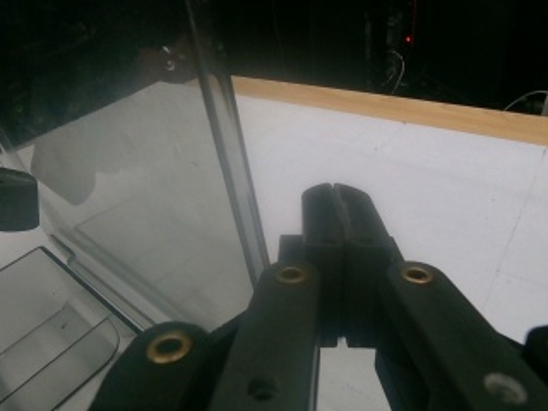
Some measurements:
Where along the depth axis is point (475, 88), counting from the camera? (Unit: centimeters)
139.0
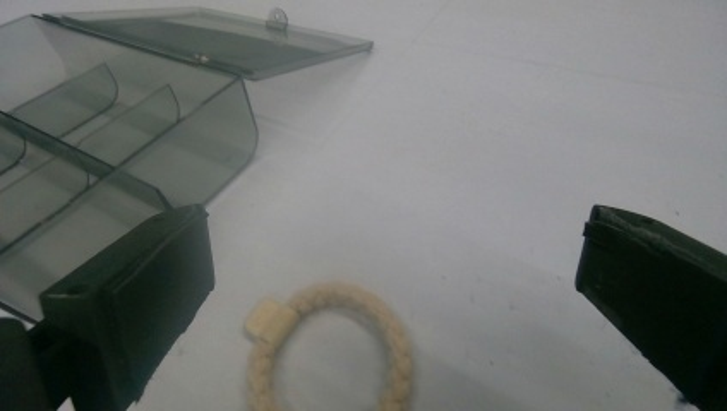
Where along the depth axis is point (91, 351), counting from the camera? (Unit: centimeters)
5.5
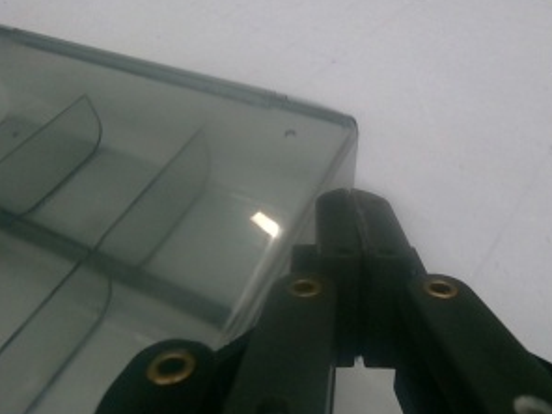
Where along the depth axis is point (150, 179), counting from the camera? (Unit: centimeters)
17.8
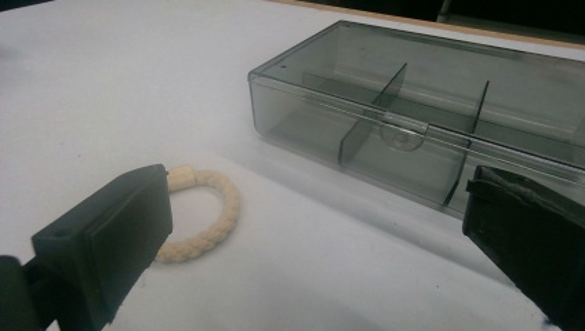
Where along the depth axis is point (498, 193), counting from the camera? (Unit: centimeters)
7.3
